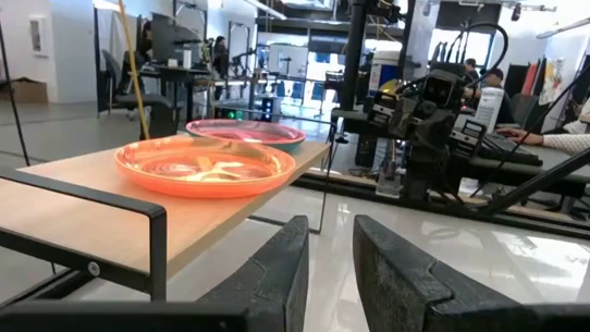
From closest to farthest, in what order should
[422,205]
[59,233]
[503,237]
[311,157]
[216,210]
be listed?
1. [59,233]
2. [216,210]
3. [311,157]
4. [503,237]
5. [422,205]

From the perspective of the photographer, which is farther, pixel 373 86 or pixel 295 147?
pixel 373 86

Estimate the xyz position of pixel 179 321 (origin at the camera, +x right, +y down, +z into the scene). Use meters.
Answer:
(-0.011, 0.015, 0.034)

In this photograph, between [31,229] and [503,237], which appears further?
[503,237]

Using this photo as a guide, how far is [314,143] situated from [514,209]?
0.510 metres

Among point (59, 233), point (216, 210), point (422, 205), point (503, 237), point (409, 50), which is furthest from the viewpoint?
point (409, 50)

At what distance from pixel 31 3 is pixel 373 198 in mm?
6256

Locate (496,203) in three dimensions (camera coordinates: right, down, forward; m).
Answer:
(0.405, 0.074, 0.697)

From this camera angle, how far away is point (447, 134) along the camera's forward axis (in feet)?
1.796

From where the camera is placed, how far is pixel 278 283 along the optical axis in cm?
6.5

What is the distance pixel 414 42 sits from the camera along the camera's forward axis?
979 millimetres

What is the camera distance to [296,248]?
0.080 m

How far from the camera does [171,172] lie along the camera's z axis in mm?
333

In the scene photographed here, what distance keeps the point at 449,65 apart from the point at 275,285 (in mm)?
630

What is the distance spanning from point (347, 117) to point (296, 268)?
1049 millimetres

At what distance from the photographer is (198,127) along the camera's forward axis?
1.592 feet

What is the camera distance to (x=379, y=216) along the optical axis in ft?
2.189

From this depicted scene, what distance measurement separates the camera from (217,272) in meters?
0.437

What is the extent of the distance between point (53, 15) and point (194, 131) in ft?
19.654

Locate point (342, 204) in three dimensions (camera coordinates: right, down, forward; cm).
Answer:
(9.6, 7.8, 71.4)

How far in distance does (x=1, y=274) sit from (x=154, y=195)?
0.264 m

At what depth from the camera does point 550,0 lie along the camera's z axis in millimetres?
4286

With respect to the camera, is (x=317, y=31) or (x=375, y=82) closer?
(x=375, y=82)
